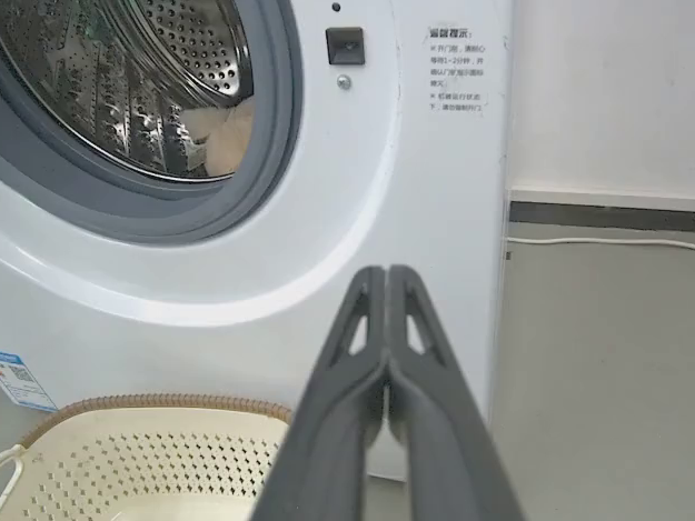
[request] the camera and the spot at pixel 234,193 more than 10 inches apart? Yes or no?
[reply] yes
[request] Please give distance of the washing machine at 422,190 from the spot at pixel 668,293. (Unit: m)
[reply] roughly 0.625 metres
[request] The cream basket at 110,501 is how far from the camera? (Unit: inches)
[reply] 24.3 inches from the camera.
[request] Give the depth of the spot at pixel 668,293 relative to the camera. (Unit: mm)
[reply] That's 790 millimetres.
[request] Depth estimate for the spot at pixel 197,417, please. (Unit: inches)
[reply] About 21.9 inches.
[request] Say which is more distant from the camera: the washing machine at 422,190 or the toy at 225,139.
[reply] The toy is farther.
